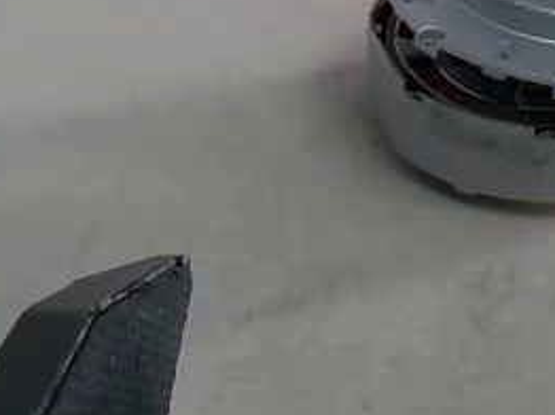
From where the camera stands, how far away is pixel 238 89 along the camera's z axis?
262 millimetres

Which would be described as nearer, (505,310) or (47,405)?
(47,405)

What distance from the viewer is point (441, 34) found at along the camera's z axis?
20.7 centimetres

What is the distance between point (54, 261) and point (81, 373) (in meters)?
0.143

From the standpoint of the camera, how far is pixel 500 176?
21.1cm

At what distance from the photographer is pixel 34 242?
21.6 cm

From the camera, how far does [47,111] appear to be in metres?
0.254

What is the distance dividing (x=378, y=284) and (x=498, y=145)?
0.153 ft

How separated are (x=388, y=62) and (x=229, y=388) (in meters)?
0.095

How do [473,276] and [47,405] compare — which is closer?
[47,405]

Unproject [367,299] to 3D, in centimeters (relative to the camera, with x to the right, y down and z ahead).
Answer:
(2.2, 2.3, 20.1)

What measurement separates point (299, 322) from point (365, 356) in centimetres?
1.8

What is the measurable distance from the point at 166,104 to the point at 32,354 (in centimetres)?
18.9

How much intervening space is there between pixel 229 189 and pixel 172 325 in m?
0.131

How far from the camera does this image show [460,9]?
213 mm

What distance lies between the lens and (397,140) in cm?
23.0

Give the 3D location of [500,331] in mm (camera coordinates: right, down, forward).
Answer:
(54, 30, 194)

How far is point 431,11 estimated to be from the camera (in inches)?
8.39

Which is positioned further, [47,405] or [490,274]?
[490,274]

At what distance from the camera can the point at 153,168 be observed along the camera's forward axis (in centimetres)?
23.5

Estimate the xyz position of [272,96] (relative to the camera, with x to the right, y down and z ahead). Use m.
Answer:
(-0.001, -0.034, 0.259)
